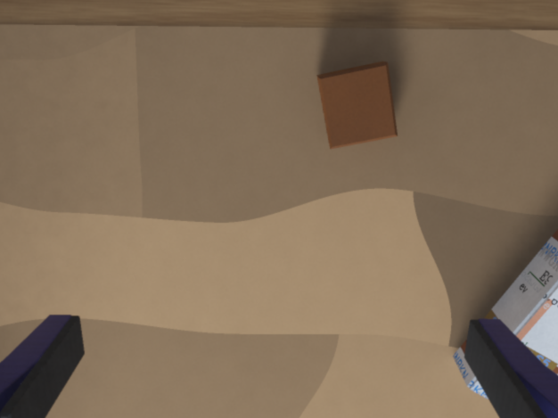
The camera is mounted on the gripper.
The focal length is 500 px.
How long would a straight line from the surface at (2, 292) to the surface at (367, 111) be? No need to be exact.

It's about 0.15 metres.

Depth check: is the surface at (389, 64) in front of the surface at (2, 292) from the camera's point of view?

Yes

What's the z-distance of the block at (357, 104) from the camera? No need to be exact.

Its depth is about 0.15 metres.

At what distance from the camera does the surface at (367, 111) appear? No need to be exact.

It's about 0.15 metres away.

What's the depth of the surface at (507, 7) in this frame? No need to be exact.

It's roughly 0.15 metres from the lens.

Does the surface at (53, 115) or the surface at (85, 367) sit farther from the camera?

The surface at (85, 367) is further away.

